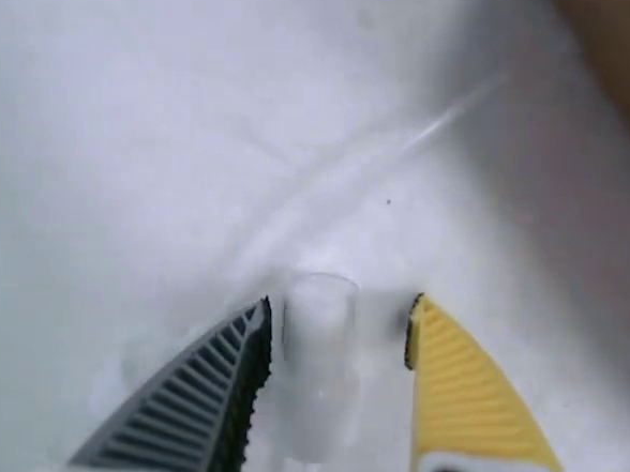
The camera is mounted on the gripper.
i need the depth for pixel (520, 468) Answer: 7.8 centimetres
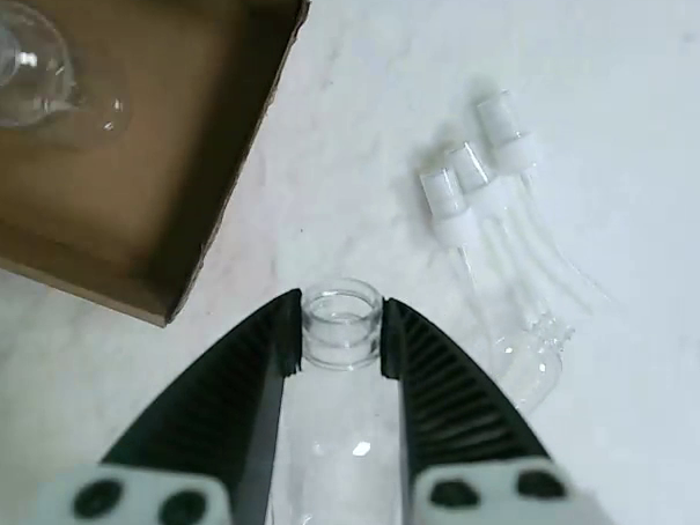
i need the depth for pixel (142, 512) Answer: 7.1 centimetres
